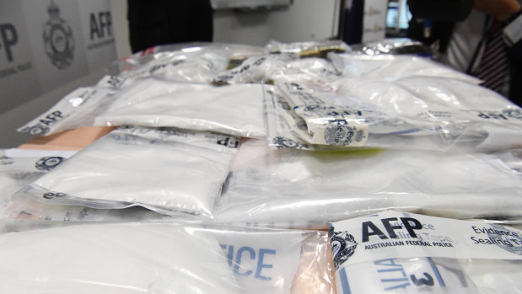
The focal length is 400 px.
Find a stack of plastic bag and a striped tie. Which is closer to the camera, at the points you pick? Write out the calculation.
Stack of plastic bag: at (142, 172), depth ≈ 55.3 cm
Striped tie: at (494, 60), depth ≈ 126.9 cm
Comparison: 55.3 < 126.9
Closer to the camera: stack of plastic bag
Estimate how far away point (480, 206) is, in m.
0.491
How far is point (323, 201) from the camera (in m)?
0.498
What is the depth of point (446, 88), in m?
0.794
